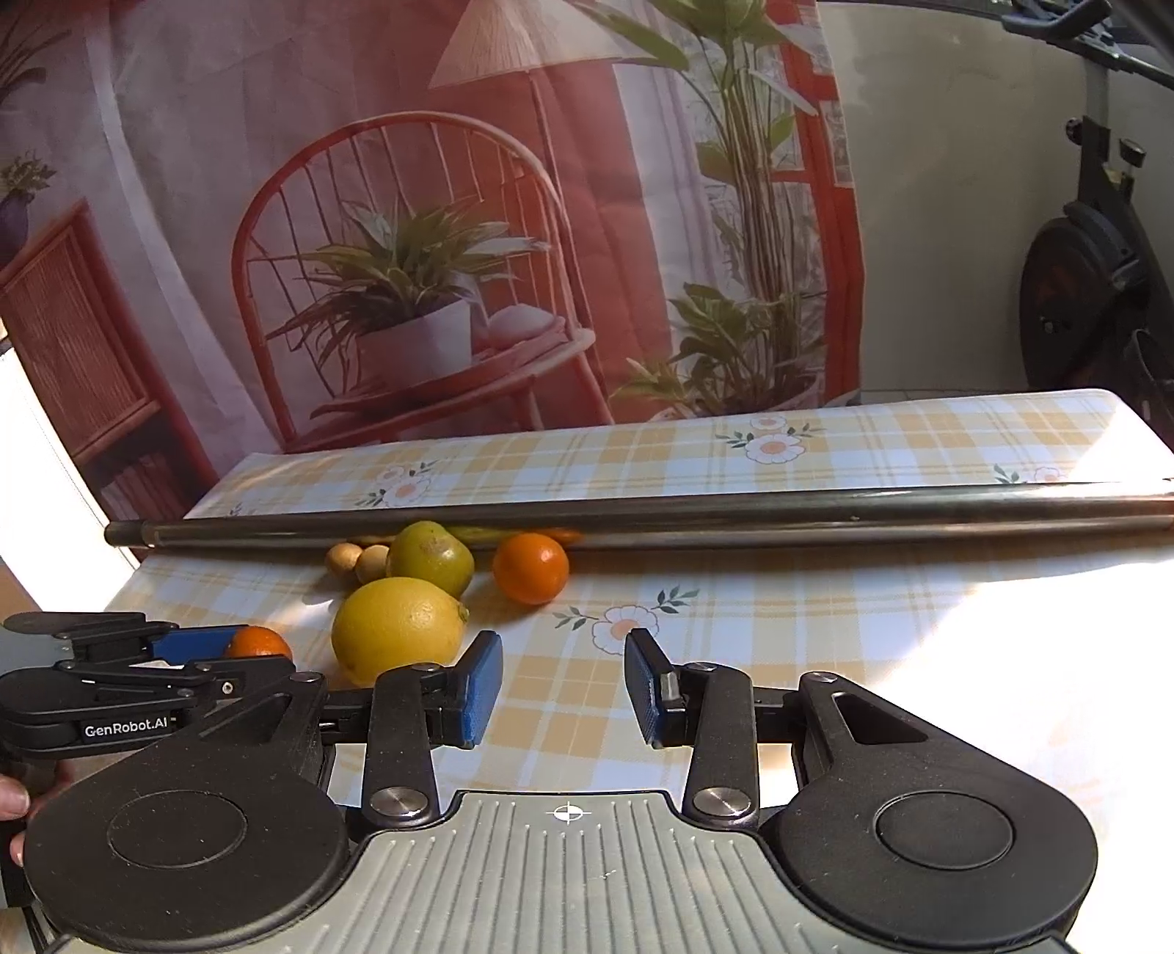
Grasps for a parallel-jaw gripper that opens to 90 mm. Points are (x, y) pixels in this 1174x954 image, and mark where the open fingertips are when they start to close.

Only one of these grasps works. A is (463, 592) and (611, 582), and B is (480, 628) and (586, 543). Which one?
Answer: A

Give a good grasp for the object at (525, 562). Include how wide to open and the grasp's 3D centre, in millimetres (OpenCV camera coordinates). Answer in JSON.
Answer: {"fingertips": [[481, 602], [591, 565]], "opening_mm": 59, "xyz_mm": [-14, 37, 279]}

